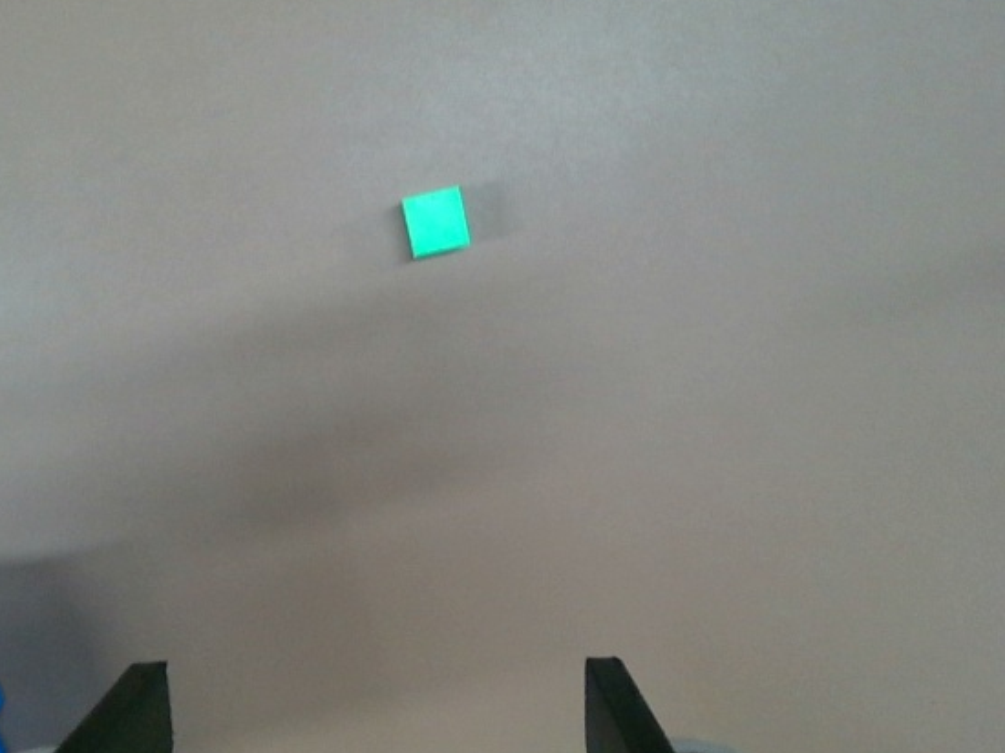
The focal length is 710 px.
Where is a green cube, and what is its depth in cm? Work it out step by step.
Location: (433, 214)
Edge pixels: (429, 192), (443, 252)
Apparent span = sqrt((443 - 429)**2 + (252 - 192)**2) = 62 px
Real span ~ 3.7 cm
Depth = focal length * real span / apparent span = 710 * 3.7 / 62 = 42.4 cm
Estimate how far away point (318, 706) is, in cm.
56.2
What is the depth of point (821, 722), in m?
0.560
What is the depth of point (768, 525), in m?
0.511
